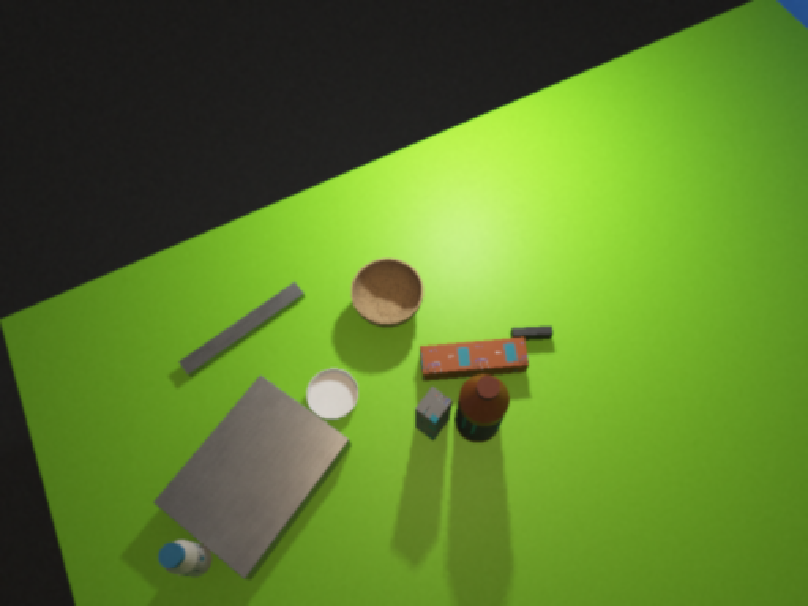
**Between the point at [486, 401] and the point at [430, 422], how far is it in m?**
0.094

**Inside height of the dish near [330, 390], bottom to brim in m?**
0.013

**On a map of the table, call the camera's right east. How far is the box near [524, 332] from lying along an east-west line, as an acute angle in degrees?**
3

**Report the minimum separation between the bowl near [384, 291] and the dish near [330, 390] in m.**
0.085

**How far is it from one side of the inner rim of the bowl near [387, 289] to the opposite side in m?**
0.109

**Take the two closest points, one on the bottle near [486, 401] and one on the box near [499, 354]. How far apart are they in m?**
0.035

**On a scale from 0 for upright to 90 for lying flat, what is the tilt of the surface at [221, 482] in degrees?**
90

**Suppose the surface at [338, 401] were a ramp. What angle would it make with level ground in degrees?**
0

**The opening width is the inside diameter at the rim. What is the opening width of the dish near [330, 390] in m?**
0.078

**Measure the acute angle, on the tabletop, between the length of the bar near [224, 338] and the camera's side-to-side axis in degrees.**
39

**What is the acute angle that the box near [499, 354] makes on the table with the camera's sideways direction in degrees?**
5

